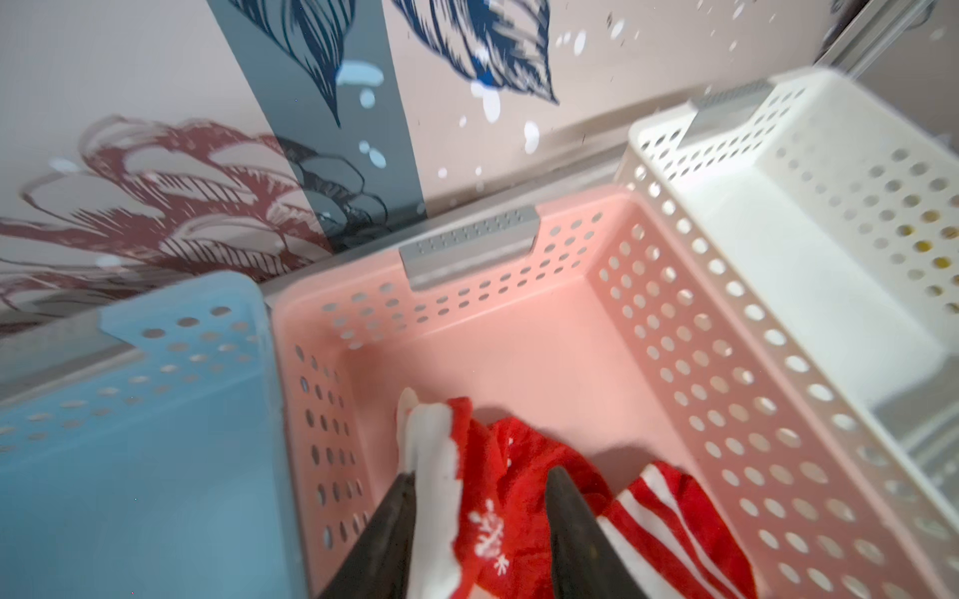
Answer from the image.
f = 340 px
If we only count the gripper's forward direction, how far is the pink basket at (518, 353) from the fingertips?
The pink basket at (518, 353): 13.0 cm.
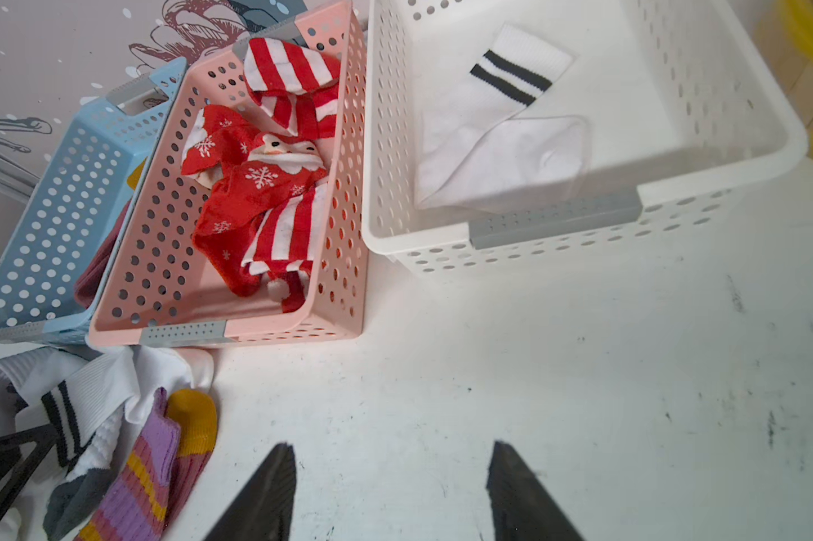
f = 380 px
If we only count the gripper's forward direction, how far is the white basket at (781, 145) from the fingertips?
The white basket at (781, 145): 10.4 cm.
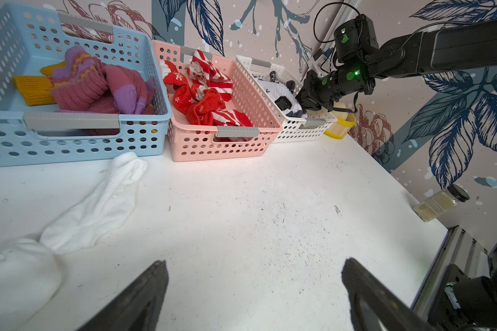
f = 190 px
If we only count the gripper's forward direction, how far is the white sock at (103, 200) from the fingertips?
The white sock at (103, 200): 11.7 cm.
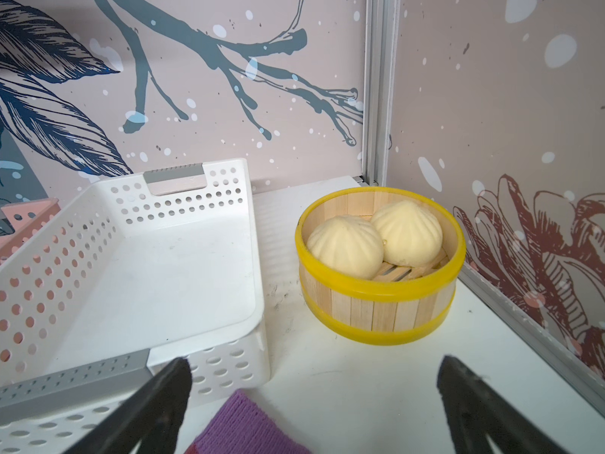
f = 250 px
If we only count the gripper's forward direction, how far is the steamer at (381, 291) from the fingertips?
The steamer at (381, 291): 8.8 cm.
